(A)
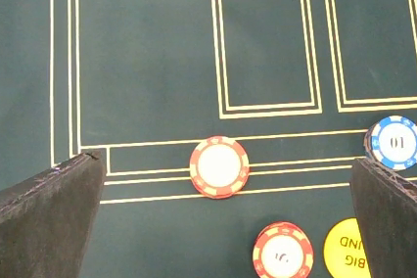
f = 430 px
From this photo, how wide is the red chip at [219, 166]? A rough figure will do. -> 4 centimetres
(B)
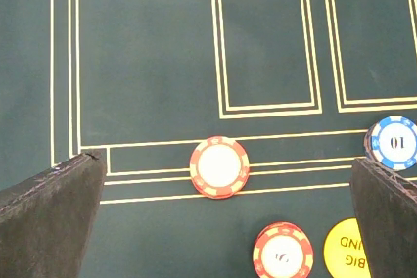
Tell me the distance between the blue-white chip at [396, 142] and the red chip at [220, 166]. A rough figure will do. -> Approximately 13 centimetres.
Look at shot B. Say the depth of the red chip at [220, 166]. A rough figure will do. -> 28 centimetres from the camera.
